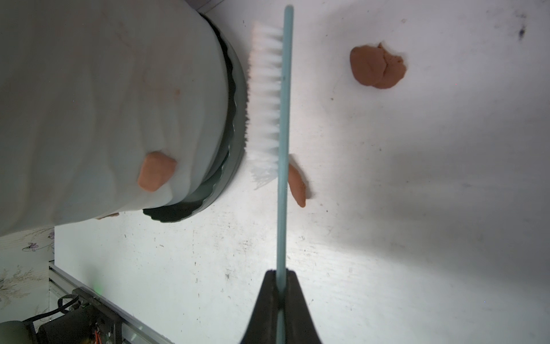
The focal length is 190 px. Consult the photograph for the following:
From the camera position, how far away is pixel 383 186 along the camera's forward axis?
136 millimetres

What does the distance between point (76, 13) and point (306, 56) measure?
0.472 ft

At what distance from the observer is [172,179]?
6.09 inches

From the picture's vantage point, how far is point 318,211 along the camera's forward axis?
0.158 metres

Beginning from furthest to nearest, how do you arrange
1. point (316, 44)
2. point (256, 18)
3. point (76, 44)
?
1. point (256, 18)
2. point (316, 44)
3. point (76, 44)

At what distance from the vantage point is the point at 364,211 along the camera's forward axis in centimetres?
14.2

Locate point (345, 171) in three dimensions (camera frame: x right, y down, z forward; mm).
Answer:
(54, 0, 149)

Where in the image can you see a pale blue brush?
[269,98]

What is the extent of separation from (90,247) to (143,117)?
0.398 metres

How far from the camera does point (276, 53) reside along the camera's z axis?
3.55 inches

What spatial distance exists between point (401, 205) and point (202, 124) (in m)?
0.160

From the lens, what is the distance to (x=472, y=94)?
0.115 meters

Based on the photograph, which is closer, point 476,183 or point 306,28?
point 476,183

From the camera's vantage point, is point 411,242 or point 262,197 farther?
point 262,197

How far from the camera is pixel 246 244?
193mm

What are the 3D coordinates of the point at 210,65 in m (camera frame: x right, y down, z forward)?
(-0.054, -0.084, 0.163)

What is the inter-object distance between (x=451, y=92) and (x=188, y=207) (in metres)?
0.235

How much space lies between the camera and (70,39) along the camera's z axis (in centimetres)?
9.2
